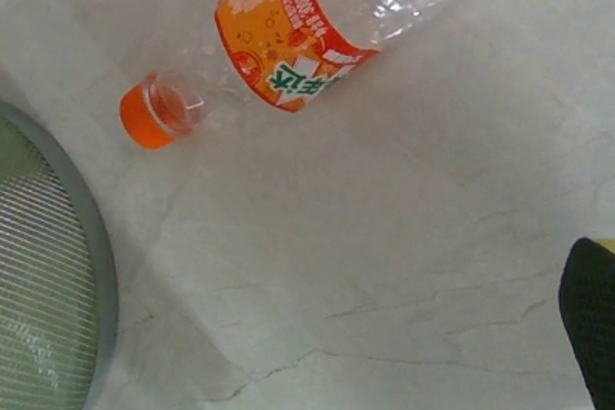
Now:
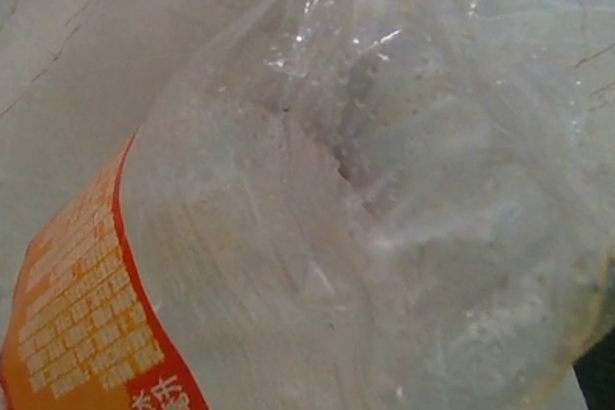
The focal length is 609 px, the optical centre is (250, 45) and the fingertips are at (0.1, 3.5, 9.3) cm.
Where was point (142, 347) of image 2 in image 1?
out of view
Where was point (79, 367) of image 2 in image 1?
out of view
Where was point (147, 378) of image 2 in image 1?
out of view
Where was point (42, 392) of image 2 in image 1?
[238, 13]
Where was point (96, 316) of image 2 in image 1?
out of view
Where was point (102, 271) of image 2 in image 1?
out of view
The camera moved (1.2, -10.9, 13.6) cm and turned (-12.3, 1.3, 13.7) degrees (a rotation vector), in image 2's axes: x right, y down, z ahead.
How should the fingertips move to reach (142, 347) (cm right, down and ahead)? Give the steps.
Same point in image 1: out of view, so can't triangulate
Depth ~ 7.5 cm
Right of the camera = (x - centre x) * depth / focal length = (142 - 250) * 7.5 / 609 = -1.3 cm
Down from the camera = (y - centre y) * depth / focal length = (347 - 45) * 7.5 / 609 = 3.7 cm
Offset = (right, down, depth) - fingertips = (-1.3, 3.7, 7.5) - (0.1, 3.5, 9.3) = (-1.4, 0.2, -1.8) cm
If I closed now, would that point be between the fingertips? yes
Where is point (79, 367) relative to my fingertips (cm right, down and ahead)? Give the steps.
Same point in image 1: out of view, so can't triangulate
Depth ~ 8.3 cm
Right of the camera = (x - centre x) * depth / focal length = (79 - 250) * 8.3 / 609 = -2.3 cm
Down from the camera = (y - centre y) * depth / focal length = (367 - 45) * 8.3 / 609 = 4.4 cm
Offset = (right, down, depth) - fingertips = (-2.3, 4.4, 8.3) - (0.1, 3.5, 9.3) = (-2.4, 0.9, -1.0) cm
If I closed now, would that point be between the fingertips? maybe
